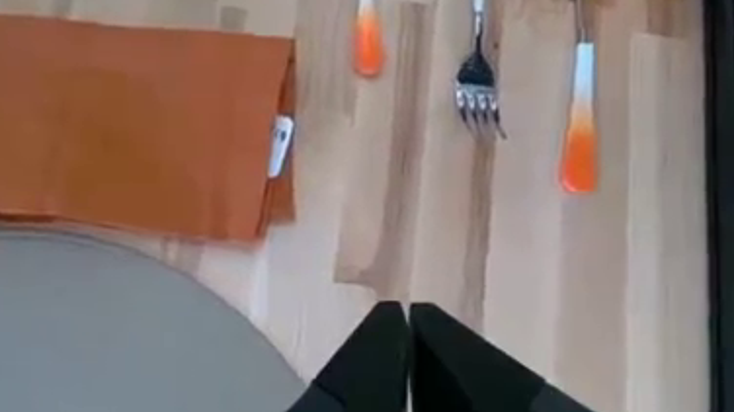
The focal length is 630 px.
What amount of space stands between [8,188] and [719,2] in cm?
45.5

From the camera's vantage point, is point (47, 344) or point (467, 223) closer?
point (47, 344)

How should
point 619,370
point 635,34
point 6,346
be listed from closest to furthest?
point 6,346 < point 619,370 < point 635,34

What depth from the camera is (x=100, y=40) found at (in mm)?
347

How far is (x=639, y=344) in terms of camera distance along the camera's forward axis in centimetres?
37.4

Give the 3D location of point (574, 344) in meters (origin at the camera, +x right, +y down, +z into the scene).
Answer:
(0.120, 0.080, 0.368)

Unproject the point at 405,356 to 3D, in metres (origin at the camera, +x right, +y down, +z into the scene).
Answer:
(0.005, 0.020, 0.083)

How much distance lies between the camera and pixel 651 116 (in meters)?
0.415

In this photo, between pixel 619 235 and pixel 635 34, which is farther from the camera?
pixel 635 34

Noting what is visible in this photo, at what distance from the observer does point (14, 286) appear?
0.322 m

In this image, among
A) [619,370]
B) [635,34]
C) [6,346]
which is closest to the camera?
[6,346]

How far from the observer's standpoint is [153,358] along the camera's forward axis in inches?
12.82

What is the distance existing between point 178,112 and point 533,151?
0.698 feet

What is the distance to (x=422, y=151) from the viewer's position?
38.3 centimetres

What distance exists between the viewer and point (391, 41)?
399 millimetres

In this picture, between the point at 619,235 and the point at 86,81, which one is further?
the point at 619,235

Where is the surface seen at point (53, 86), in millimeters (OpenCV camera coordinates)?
(-170, -64, 337)

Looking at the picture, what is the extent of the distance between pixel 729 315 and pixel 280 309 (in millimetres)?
263

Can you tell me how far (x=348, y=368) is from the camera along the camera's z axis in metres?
0.077

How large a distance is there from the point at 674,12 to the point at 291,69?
0.268 m

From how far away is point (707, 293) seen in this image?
0.390 metres

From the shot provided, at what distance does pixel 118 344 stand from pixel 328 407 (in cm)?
29.2

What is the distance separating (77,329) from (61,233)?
5.2 cm
